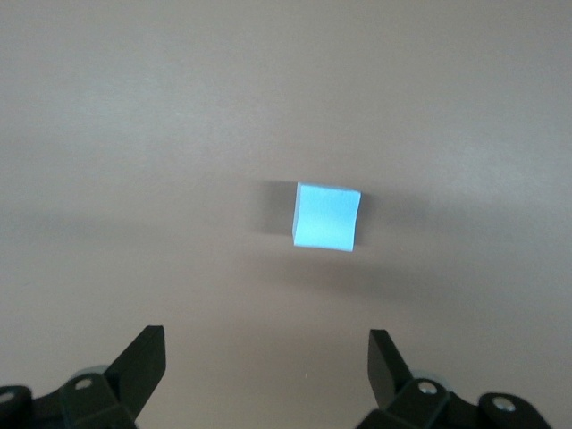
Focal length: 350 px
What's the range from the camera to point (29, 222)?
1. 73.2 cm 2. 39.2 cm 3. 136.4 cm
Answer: 2
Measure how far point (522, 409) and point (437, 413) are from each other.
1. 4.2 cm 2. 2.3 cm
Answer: 2
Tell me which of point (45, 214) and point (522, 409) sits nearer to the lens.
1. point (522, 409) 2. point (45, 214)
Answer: 1
